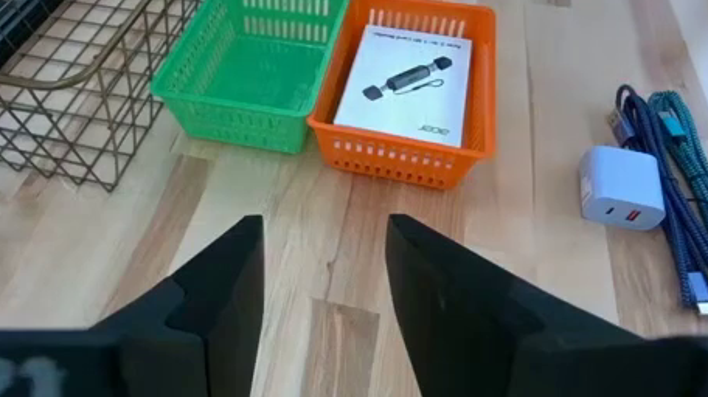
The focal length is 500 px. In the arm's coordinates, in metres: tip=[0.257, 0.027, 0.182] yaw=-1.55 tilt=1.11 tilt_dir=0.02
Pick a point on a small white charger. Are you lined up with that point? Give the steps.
Small white charger: at (620, 177)
Going straight down, the gripper lands: below the image
Error right in the image ≈ 0.205 m
Error up in the image ≈ 0.150 m
Image right, in the arm's axes = (cos(yaw), sin(yaw)) = (cos(-1.55), sin(-1.55)) = (0.021, -1.000)
Image up, in the arm's axes = (-sin(yaw), cos(yaw)) = (1.000, 0.021)
Move = error right × image right + error up × image up = 0.205 × (0.021, -1.000) + 0.150 × (1.000, 0.021) = (0.154, -0.202) m
Goal = tip + move = (0.257, 0.027) + (0.154, -0.202) = (0.411, -0.175) m
Length of the move = √(0.154² + (-0.202)²) = 0.254 m
Lined up (within 0.02 m)? 0.254 ≥ 0.02, so no
